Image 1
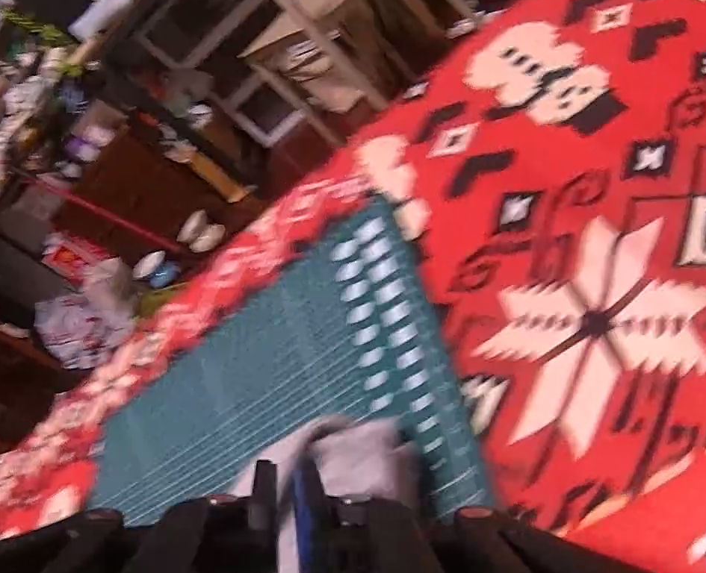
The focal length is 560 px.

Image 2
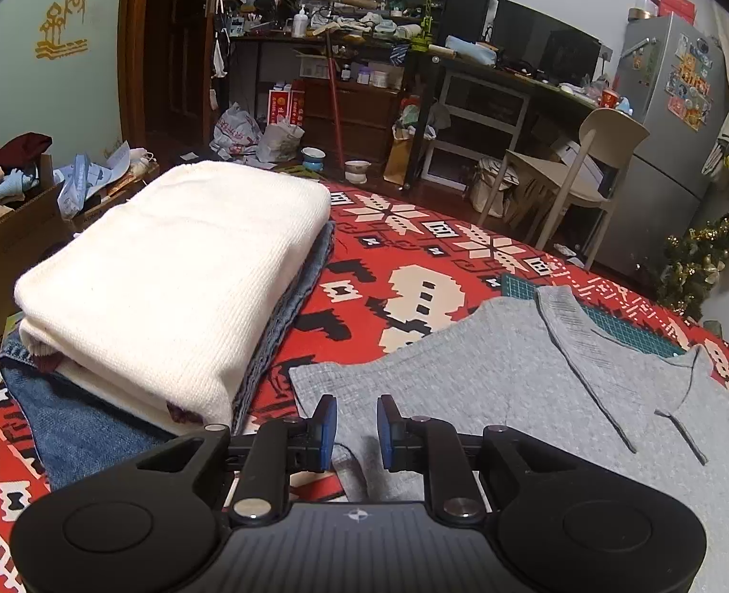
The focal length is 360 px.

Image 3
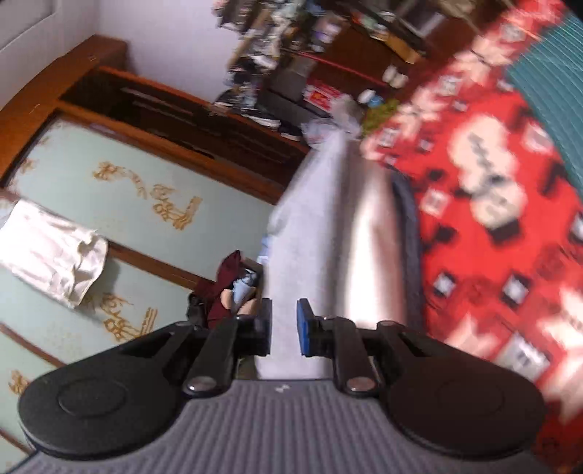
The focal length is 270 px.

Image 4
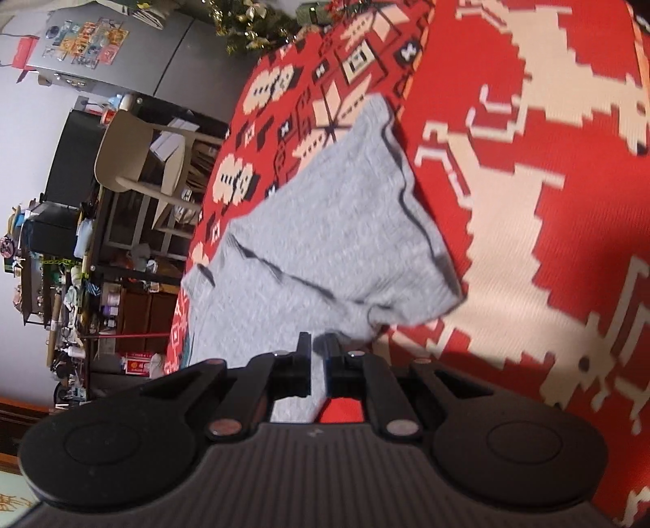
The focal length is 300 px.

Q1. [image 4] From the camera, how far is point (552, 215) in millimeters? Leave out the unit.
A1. 82

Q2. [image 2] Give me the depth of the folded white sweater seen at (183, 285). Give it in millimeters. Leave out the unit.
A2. 160

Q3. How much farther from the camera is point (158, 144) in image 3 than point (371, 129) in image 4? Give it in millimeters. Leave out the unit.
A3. 1457

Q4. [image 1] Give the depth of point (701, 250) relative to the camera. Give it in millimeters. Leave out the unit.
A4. 171

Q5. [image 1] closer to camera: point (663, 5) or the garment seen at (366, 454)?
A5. garment seen at (366, 454)

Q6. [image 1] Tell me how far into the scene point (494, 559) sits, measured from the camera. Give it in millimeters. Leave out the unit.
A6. 70

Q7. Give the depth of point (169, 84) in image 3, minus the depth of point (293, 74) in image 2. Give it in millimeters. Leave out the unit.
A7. 335

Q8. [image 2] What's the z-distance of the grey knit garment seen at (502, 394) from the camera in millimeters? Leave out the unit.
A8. 226

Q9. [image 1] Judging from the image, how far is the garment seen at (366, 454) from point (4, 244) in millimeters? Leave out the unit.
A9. 2658

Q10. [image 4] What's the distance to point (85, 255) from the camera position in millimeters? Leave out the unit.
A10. 1273

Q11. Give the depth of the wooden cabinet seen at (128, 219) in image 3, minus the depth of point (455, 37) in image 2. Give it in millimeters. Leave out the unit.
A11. 250

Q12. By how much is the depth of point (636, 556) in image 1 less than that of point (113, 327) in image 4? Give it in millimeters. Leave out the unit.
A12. 1502

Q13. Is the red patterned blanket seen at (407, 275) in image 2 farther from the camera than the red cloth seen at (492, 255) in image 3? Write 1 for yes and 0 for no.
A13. 1

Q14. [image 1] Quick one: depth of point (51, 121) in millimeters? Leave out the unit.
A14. 1622

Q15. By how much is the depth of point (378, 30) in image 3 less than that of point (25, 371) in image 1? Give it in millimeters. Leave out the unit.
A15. 1177

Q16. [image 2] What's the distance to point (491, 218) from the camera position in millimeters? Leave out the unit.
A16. 1667

